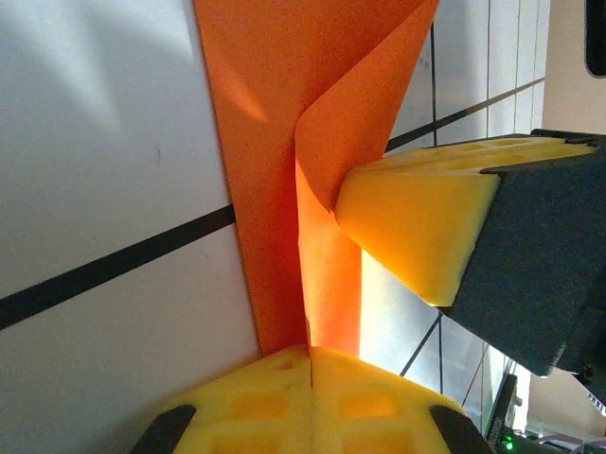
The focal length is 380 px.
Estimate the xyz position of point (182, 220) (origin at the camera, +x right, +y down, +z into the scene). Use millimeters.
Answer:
(-22, -2, 69)

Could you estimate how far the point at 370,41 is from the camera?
3.96 inches

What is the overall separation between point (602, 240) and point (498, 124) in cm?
21.8

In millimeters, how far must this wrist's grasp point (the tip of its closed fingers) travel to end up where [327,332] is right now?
19

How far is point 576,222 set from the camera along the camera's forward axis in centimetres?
8.0

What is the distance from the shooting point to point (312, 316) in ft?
0.341

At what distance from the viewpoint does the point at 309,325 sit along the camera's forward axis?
101 mm

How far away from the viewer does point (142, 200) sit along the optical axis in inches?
2.47

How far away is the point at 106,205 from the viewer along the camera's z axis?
0.191 feet

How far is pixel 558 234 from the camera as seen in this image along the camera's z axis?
0.081m

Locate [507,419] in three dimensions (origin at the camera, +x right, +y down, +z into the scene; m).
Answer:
(0.225, 0.207, 0.403)

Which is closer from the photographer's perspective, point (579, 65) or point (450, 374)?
point (450, 374)

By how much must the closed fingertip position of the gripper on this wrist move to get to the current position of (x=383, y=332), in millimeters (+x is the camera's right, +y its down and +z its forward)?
(30, 6, 51)

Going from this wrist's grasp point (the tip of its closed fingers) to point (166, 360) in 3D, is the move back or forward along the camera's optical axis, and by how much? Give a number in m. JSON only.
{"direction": "back", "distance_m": 0.024}

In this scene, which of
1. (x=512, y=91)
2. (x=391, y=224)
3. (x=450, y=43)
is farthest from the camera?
(x=512, y=91)

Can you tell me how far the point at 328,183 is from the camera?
0.331 feet

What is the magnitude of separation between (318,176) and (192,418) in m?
0.062

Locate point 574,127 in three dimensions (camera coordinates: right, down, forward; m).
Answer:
(0.359, -0.134, 0.487)

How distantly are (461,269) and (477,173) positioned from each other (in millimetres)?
22

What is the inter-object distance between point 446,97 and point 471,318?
0.124 meters

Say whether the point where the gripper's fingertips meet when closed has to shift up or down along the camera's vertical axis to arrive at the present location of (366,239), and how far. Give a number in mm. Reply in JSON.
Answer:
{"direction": "up", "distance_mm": 31}

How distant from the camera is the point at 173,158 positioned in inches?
2.62

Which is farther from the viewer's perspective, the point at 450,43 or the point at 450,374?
the point at 450,374

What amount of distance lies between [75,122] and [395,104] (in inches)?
3.37

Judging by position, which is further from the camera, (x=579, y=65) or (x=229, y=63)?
(x=579, y=65)

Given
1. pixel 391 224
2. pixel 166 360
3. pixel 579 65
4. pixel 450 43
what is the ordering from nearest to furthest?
1. pixel 166 360
2. pixel 391 224
3. pixel 450 43
4. pixel 579 65
